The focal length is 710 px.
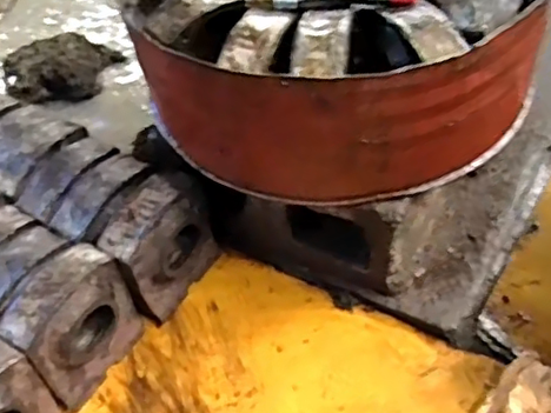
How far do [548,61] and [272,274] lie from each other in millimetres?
606

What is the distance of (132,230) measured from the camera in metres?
0.91

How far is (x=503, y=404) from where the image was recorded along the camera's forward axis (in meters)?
0.86

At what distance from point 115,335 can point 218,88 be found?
37.1cm

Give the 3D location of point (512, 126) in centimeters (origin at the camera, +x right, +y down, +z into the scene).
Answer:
(30.2, -10.2, 89.8)

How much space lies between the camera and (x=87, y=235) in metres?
0.94

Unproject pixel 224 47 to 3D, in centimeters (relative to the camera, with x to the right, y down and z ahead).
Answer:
(-5.7, -17.8, 78.8)

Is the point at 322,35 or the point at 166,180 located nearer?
the point at 322,35

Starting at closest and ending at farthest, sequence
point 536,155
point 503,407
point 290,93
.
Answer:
point 290,93
point 503,407
point 536,155

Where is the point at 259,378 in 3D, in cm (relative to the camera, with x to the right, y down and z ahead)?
(-2.1, 22.5, 95.1)

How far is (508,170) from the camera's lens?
3.526 feet

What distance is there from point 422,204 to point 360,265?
0.382ft

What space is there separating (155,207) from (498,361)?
482 mm

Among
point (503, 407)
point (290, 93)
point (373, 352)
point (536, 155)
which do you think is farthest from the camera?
point (536, 155)

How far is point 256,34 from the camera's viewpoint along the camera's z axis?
79.6cm

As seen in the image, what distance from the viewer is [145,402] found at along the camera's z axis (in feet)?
3.09

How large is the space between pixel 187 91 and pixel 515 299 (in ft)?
1.70

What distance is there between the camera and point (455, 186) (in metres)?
1.06

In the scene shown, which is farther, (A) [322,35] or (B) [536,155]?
(B) [536,155]

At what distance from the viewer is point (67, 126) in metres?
1.05

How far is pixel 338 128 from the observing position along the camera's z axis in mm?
788

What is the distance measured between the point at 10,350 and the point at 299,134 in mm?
410
